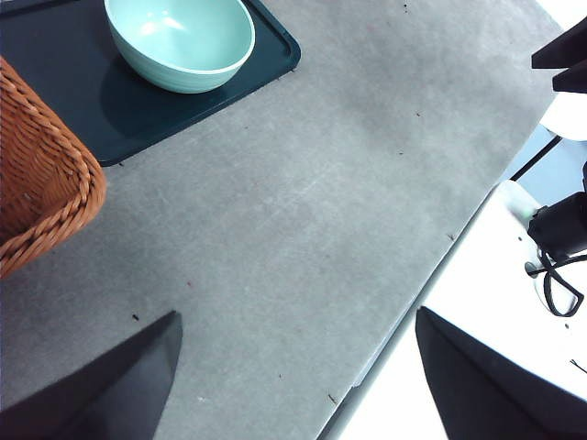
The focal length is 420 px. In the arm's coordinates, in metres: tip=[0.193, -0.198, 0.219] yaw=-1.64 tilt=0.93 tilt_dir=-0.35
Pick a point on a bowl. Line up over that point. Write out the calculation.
Bowl: pixel (180, 42)
Where the gripper would land: (201, 401)
Offset right in the image ≈ -0.060 m
Offset up in the image ≈ 0.314 m
Image right, in the arm's axes = (cos(yaw), sin(yaw)) = (cos(-1.64), sin(-1.64)) = (-0.069, -0.998)
Image up, in the arm's axes = (-sin(yaw), cos(yaw)) = (0.998, -0.069)
Move = offset right × image right + offset up × image up = -0.060 × (-0.069, -0.998) + 0.314 × (0.998, -0.069) = (0.318, 0.038) m
Target = tip + move = (0.193, -0.198) + (0.318, 0.038) = (0.511, -0.160) m
Length of the move = √(0.318² + 0.038²) = 0.320 m
Lined up before moving (within 0.02 m)? 0.320 ≥ 0.02, so no
